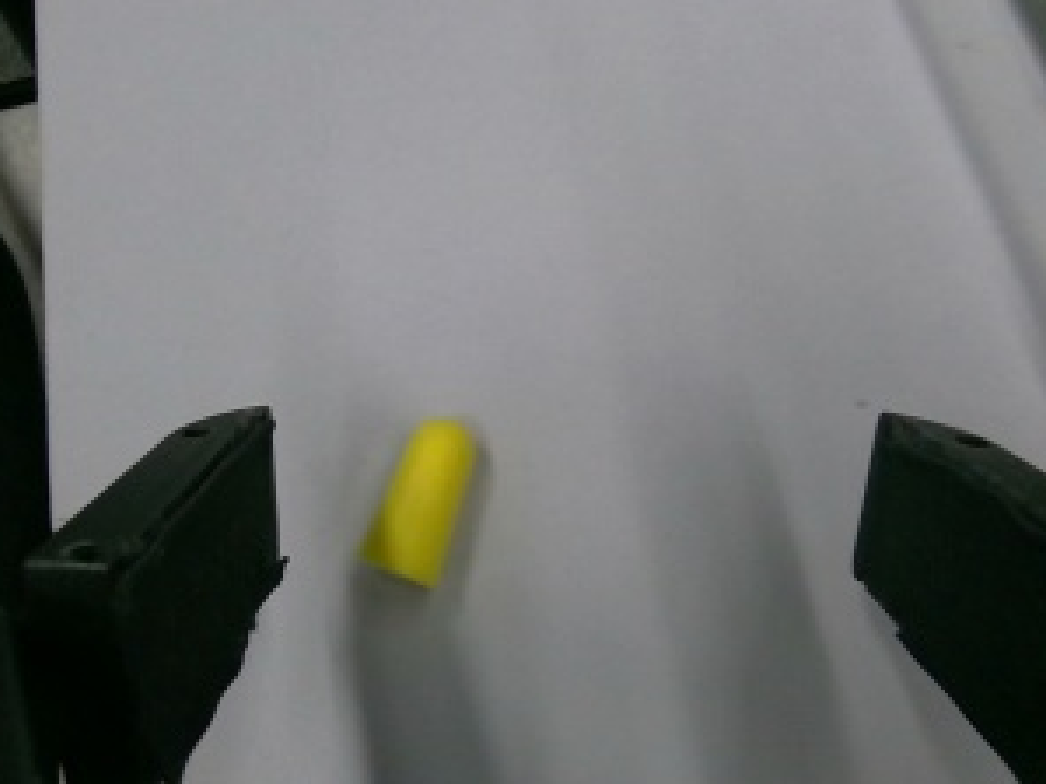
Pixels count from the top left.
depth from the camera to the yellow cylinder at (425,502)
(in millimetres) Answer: 112 millimetres
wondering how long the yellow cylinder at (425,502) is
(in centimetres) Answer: 2.4 centimetres
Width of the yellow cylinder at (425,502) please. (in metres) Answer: 0.012 metres
